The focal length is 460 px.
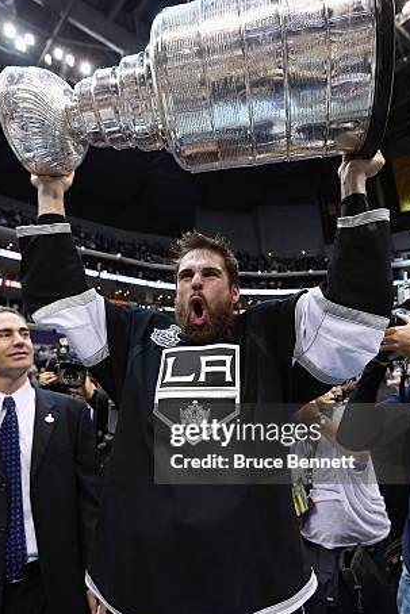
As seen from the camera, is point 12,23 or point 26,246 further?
point 12,23

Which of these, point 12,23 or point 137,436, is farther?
point 12,23

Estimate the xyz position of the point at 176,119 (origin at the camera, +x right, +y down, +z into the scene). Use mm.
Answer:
(-54, -363, 883)

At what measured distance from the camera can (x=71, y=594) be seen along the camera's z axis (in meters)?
1.64

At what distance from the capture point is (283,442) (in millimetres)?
1137

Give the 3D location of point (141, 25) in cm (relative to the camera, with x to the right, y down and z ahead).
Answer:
(-141, -629, 1018)

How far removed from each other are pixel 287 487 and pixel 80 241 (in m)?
20.9

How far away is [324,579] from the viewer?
2.03 m

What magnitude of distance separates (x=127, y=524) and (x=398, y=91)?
15794mm

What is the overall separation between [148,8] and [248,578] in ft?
38.1

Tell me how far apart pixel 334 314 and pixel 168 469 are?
51 cm

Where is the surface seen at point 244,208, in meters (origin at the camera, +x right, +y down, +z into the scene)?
(2.05, -5.09, 23.56)

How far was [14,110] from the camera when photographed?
1.03m

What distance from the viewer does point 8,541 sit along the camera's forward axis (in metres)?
1.64

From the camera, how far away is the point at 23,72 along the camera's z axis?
41.3 inches

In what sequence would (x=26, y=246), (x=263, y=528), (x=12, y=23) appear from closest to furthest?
(x=263, y=528) < (x=26, y=246) < (x=12, y=23)

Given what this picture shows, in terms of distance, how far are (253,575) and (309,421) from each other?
1209 mm

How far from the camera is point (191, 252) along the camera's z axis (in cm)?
135

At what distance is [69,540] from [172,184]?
2036 centimetres

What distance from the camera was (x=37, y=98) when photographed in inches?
40.3

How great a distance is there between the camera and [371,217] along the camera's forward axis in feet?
3.18

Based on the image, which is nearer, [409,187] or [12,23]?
[12,23]

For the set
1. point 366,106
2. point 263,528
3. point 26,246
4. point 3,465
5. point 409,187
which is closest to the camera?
point 366,106
